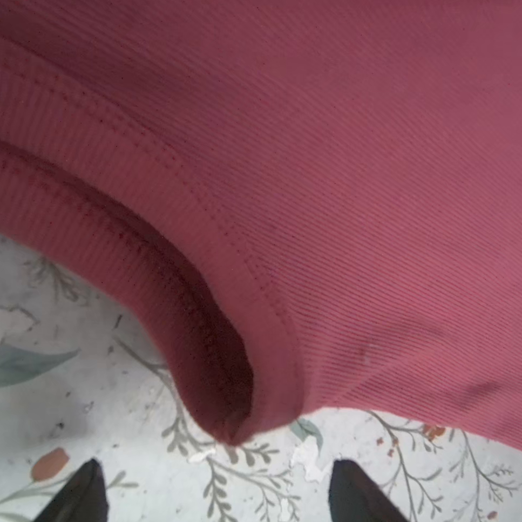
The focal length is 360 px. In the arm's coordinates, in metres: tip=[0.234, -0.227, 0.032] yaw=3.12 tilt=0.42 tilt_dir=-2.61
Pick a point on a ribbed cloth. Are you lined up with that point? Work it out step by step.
Ribbed cloth: pixel (405, 179)
Where the gripper would land: (189, 418)
Gap right in the image ~ 0.072 m
Gap up in the image ~ 0.072 m
Image right, in the arm's axes = (cos(yaw), sin(yaw)) = (cos(3.12), sin(3.12)) = (-1.000, 0.022)
Image up, in the arm's axes = (-sin(yaw), cos(yaw)) = (-0.022, -1.000)
Move = gap right * image right + gap up * image up = 0.072 * (-1.000, 0.022) + 0.072 * (-0.022, -1.000) = (-0.074, -0.070) m
New position = tip + move = (0.234, -0.227) + (-0.074, -0.070) = (0.160, -0.297) m
Length of the move = sqrt((-0.074)**2 + (-0.070)**2) = 0.102 m
Lined up (within 0.02 m)? 0.102 >= 0.02, so no
